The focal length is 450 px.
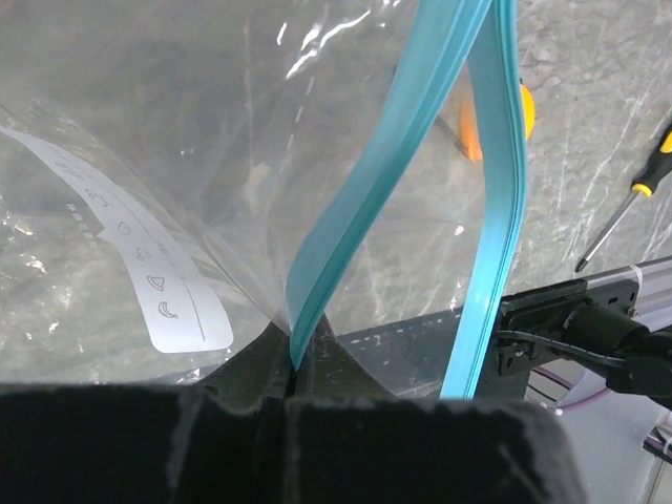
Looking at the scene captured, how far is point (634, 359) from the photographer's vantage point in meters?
0.38

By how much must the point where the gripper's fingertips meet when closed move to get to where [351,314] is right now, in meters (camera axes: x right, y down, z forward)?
(0.022, 0.030, 0.201)

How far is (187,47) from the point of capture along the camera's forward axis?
0.24 metres

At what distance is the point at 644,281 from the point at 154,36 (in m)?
0.56

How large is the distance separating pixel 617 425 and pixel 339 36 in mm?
627

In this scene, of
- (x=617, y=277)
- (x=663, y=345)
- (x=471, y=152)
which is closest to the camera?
(x=471, y=152)

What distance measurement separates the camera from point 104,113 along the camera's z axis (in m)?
0.23

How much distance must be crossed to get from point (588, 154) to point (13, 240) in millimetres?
450

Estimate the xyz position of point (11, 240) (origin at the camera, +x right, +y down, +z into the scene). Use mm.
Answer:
(-172, -6, 232)

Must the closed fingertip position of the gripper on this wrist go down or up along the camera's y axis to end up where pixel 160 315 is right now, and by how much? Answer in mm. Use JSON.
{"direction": "down", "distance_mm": 22}

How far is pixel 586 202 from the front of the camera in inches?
17.24

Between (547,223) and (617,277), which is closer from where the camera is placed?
(547,223)

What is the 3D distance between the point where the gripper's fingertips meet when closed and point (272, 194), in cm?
15.5

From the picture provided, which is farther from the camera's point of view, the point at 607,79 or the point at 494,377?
the point at 494,377

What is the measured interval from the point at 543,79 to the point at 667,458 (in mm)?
610

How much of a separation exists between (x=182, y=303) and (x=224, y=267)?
3.6cm

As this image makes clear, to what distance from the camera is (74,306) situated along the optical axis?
257 millimetres

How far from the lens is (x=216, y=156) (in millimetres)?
268

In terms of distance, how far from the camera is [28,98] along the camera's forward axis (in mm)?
217

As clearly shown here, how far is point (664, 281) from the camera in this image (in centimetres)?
55.2

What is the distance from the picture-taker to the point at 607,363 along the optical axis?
405 millimetres

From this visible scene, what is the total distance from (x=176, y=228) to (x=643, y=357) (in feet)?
1.25

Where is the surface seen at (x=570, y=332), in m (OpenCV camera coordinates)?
(0.232, 0.080, 0.452)

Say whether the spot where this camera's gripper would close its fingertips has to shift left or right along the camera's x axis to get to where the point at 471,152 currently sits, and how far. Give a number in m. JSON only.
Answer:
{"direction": "right", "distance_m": 0.113}

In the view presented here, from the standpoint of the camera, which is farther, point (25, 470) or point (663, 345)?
point (663, 345)

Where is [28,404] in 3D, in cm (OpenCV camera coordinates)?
(-2.3, 1.1, 3.2)

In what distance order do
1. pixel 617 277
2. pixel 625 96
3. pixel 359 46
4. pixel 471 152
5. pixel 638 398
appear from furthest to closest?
pixel 638 398 > pixel 617 277 > pixel 625 96 > pixel 471 152 > pixel 359 46
